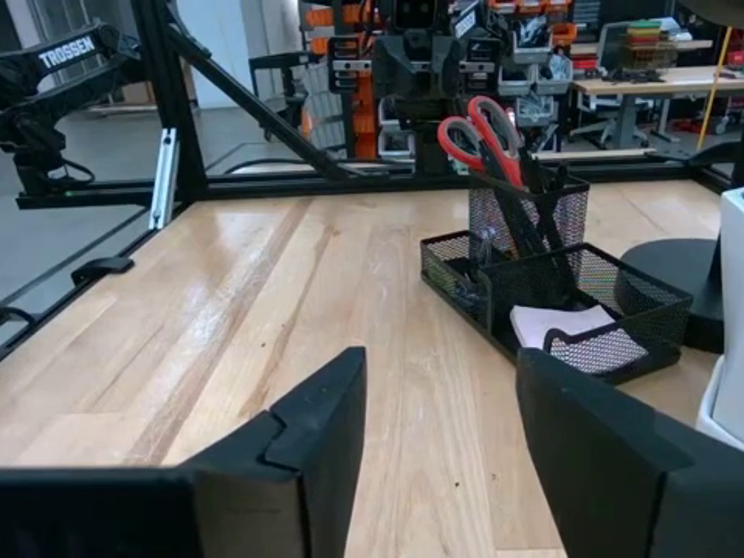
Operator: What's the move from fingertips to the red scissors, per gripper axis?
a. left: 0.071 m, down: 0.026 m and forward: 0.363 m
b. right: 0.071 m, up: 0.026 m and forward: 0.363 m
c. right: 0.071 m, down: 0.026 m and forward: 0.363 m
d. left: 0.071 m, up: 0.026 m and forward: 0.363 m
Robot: b
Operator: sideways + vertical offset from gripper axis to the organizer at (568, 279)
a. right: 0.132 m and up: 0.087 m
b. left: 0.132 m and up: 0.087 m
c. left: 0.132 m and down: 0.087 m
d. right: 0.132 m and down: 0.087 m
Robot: d
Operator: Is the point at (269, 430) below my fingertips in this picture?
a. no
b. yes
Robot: b
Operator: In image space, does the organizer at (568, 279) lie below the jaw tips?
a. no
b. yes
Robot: a
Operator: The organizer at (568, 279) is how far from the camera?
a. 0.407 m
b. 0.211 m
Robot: a
